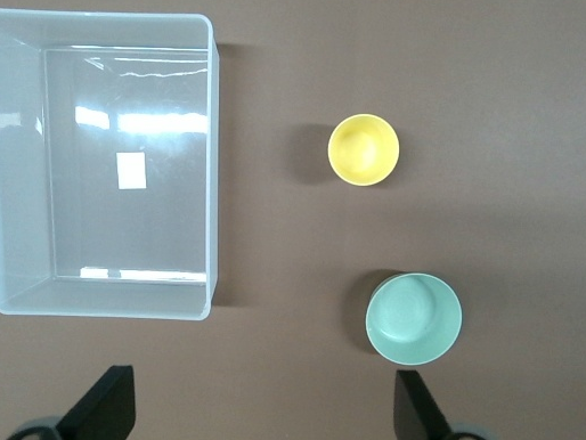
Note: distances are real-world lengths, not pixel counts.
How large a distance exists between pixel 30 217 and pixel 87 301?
5.14 inches

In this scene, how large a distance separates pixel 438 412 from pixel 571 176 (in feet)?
1.829

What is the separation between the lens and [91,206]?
22.46 inches

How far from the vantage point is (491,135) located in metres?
0.558

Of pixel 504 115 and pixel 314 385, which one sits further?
pixel 314 385

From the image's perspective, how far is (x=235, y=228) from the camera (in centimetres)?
57.5

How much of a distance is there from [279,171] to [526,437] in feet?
1.666

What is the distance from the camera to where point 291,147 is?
561 millimetres

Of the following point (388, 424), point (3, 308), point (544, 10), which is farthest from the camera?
point (388, 424)

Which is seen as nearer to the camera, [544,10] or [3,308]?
[3,308]

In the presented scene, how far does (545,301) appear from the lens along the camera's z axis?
58.7 cm

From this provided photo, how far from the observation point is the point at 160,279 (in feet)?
1.912

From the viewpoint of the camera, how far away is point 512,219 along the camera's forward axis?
57.2 cm

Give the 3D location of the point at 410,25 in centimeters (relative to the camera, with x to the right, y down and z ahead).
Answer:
(14.4, -23.7, 54.1)

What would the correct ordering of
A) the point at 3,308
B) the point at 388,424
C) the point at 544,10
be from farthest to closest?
the point at 388,424 → the point at 544,10 → the point at 3,308

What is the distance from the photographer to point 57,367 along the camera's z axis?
1.964 ft

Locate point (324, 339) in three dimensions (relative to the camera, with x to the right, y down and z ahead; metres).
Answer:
(0.042, 0.161, 0.595)

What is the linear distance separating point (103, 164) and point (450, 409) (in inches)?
22.57

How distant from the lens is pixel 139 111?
21.84 inches

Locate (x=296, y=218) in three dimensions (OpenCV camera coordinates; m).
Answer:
(0.005, -0.002, 0.573)

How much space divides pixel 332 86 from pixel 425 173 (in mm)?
162

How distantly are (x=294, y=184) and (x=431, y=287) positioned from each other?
0.226 m
